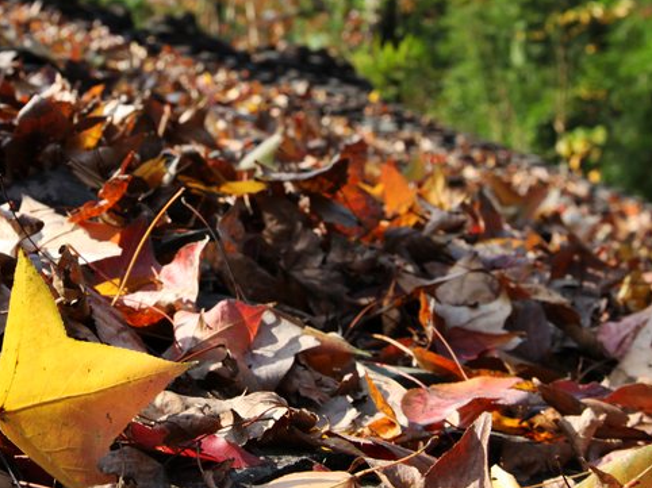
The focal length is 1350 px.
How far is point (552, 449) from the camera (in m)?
0.80
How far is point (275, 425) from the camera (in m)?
0.71
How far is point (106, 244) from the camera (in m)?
0.78
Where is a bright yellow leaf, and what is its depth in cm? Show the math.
Position in the image: (68, 385)
Edges: (20, 252), (110, 479)
Apparent span = sqrt((110 - 20)^2 + (479 - 252)^2) = 244 px
Physical span ≈ 11.0 cm
Depth = focal length * physical span / apparent span = 1350 * 11.0 / 244 = 60.9 cm
